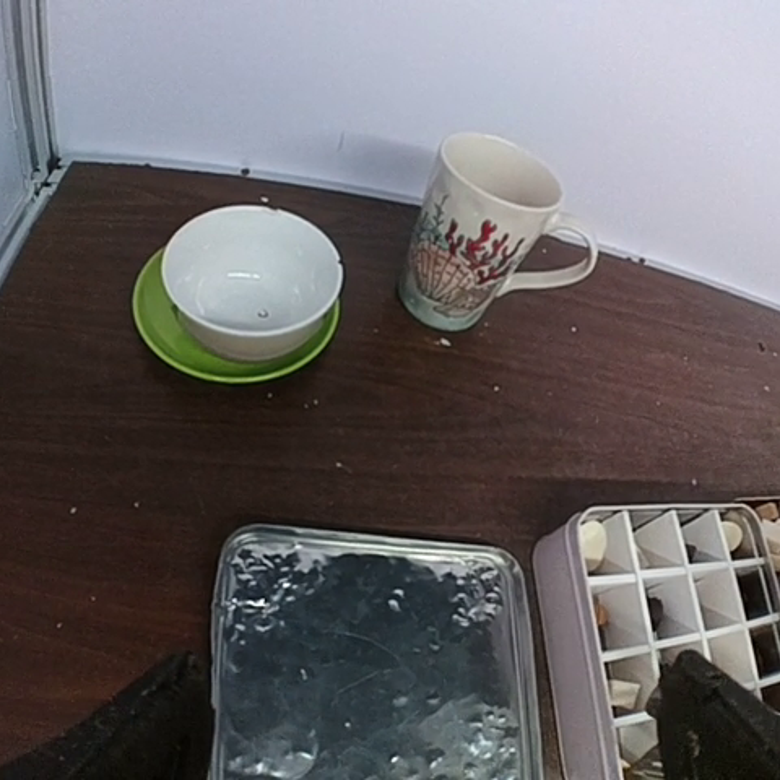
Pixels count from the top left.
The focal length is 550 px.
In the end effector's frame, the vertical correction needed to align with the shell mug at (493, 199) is 7.1 cm up.
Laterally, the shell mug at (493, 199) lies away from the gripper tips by 3.5 cm right.
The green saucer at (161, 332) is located 32.3 cm from the end effector's fingertips.
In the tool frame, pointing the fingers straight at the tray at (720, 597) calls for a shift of 20.6 cm right and 17.9 cm down.
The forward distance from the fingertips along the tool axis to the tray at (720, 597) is 19.2 cm.
